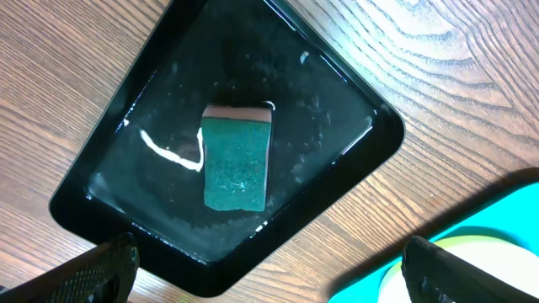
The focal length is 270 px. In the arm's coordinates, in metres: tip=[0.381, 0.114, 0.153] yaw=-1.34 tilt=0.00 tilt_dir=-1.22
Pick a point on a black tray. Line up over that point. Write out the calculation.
Black tray: at (234, 51)
Where the gripper would land: (269, 120)
Error right in the picture ≈ -0.028 m
Error up in the picture ≈ 0.049 m
Picture right, in the arm's axes = (cos(yaw), sin(yaw)) = (cos(-1.34), sin(-1.34)) = (0.229, -0.973)
Picture up, in the arm's axes = (-sin(yaw), cos(yaw)) = (0.973, 0.229)
Move = error right × picture right + error up × picture up = -0.028 × (0.229, -0.973) + 0.049 × (0.973, 0.229) = (0.041, 0.038) m
Target = tip + move = (0.381, 0.114) + (0.041, 0.038) = (0.422, 0.152) m
Distance to move = √(0.041² + 0.038²) = 0.056 m
Lined up before the move (within 0.02 m)? 0.056 ≥ 0.02, so no
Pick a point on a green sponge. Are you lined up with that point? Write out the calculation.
Green sponge: at (237, 126)
Where the gripper would land: (269, 120)
Error right in the picture ≈ -0.024 m
Error up in the picture ≈ -0.004 m
Picture right, in the arm's axes = (cos(yaw), sin(yaw)) = (cos(-1.34), sin(-1.34)) = (0.229, -0.973)
Picture up, in the arm's axes = (-sin(yaw), cos(yaw)) = (0.973, 0.229)
Move = error right × picture right + error up × picture up = -0.024 × (0.229, -0.973) + (-0.004) × (0.973, 0.229) = (-0.009, 0.022) m
Target = tip + move = (0.381, 0.114) + (-0.009, 0.022) = (0.372, 0.136) m
Distance to move = √((-0.009)² + 0.022²) = 0.024 m
Lined up (within 0.02 m)? 0.024 ≥ 0.02, so no
